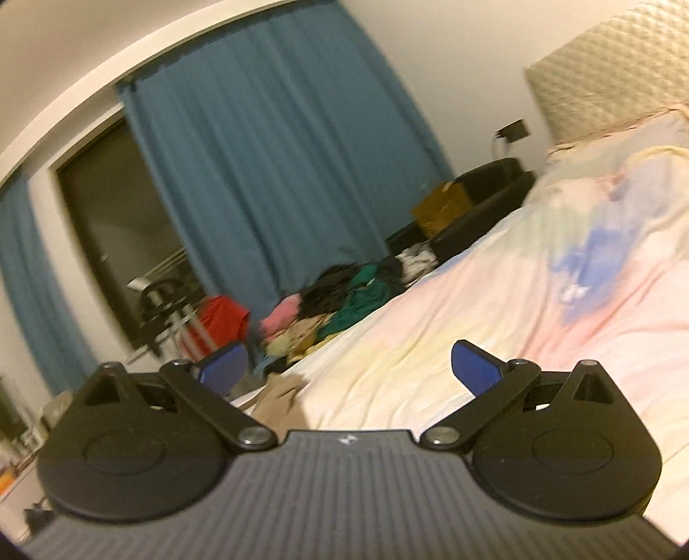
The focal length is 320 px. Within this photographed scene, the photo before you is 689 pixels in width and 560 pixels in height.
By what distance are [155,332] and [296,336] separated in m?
0.99

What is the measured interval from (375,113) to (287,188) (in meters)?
0.72

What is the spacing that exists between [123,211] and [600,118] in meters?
2.54

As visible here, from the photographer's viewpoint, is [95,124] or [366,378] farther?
[95,124]

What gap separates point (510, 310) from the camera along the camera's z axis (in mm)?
477

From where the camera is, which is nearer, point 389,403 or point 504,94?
point 389,403

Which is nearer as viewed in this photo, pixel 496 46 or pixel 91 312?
pixel 496 46

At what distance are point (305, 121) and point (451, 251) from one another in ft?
3.75

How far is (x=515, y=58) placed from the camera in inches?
40.96

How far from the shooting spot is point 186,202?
1.54 m

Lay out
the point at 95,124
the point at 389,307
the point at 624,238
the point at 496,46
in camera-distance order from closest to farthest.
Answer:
the point at 624,238
the point at 389,307
the point at 496,46
the point at 95,124

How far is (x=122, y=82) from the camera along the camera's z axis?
1.41m

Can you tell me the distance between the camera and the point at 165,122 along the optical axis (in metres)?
1.49

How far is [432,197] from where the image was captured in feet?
5.19

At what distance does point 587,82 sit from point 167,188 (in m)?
2.03

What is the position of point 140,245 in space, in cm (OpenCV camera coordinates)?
(-132.4, -15.2, 171.0)

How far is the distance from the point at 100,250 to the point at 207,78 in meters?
1.29

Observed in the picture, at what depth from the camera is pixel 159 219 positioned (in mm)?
1728

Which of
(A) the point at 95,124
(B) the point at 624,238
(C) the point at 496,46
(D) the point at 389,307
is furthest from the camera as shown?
(A) the point at 95,124

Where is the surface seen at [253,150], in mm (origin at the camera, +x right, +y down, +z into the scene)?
(-534, -659, 1637)

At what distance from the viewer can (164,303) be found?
3.692ft

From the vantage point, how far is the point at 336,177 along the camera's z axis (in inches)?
69.00

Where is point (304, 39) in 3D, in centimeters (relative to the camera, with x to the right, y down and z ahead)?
(-29.4, -148.8, 167.0)
